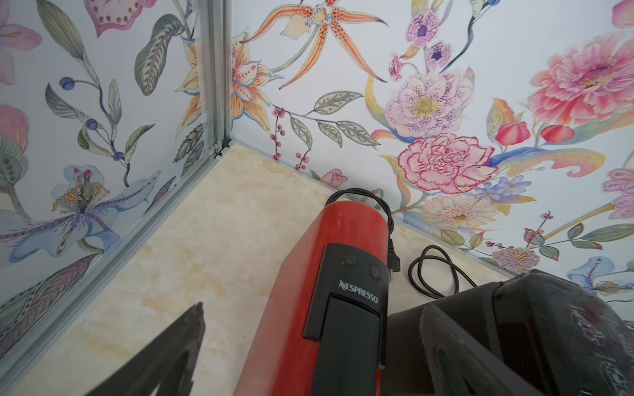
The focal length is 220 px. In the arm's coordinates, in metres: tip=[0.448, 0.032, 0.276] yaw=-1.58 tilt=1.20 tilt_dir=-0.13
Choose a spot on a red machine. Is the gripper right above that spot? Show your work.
Red machine: at (318, 347)
Where the gripper would land: (277, 349)
Gap right in the picture ~ 0.022 m
Gap up in the picture ~ -0.001 m
Picture right, in the arm's axes = (cos(yaw), sin(yaw)) = (cos(-1.58), sin(-1.58)) = (-0.009, -1.000)
Picture up, in the arm's axes = (-sin(yaw), cos(yaw)) = (1.000, -0.009)
Move = gap right * picture right + gap up * picture up = 0.022 * (-0.009, -1.000) + (-0.001) * (1.000, -0.009) = (-0.001, -0.022) m
Target = tip + move = (0.448, 0.032) + (-0.001, -0.022) = (0.447, 0.010) m
Length of the move = sqrt((-0.001)**2 + (-0.022)**2) = 0.022 m
Lined up (within 0.02 m)? 0.022 >= 0.02, so no
